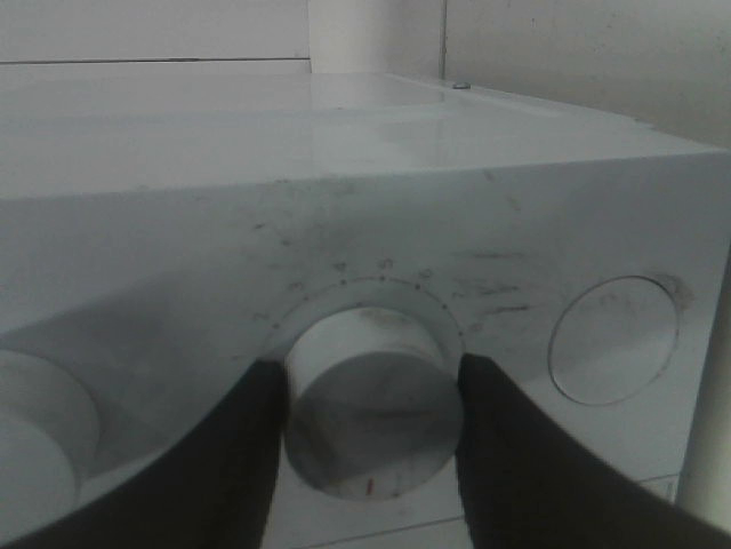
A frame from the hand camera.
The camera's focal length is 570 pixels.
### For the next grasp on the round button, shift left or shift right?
right

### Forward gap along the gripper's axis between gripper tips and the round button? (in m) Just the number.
0.021

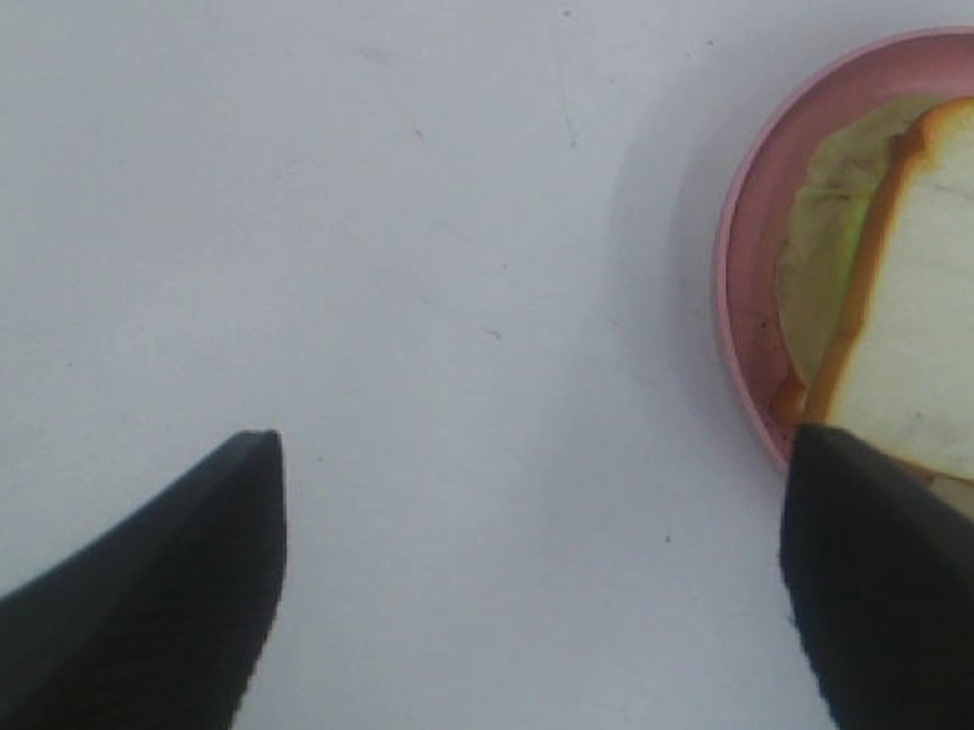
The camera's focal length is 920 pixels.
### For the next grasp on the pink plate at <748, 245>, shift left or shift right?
right

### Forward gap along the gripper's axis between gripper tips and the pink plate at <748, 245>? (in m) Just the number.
0.223

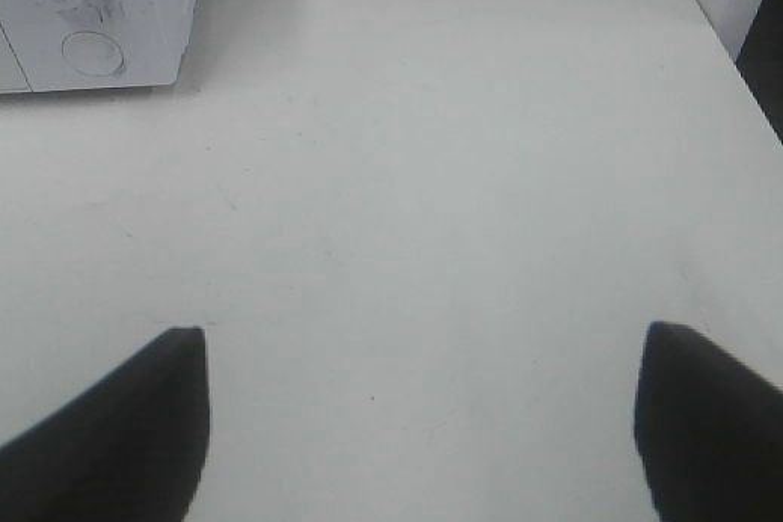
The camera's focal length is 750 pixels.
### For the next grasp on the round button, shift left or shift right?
left

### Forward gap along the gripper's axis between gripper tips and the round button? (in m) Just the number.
0.379

